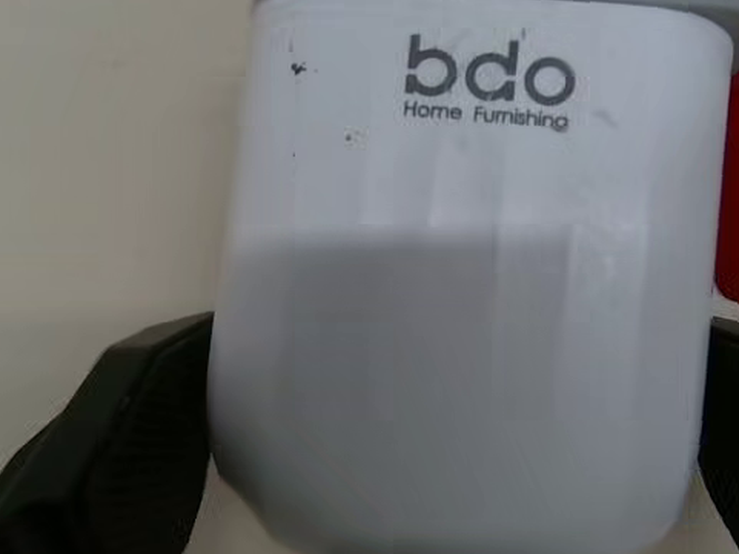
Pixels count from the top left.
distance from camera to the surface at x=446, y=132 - 7.1 cm
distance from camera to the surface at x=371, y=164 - 7.1 cm
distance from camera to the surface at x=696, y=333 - 7.0 cm
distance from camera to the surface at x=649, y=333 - 6.7 cm
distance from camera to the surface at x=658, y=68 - 7.0 cm
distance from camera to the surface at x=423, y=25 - 7.2 cm
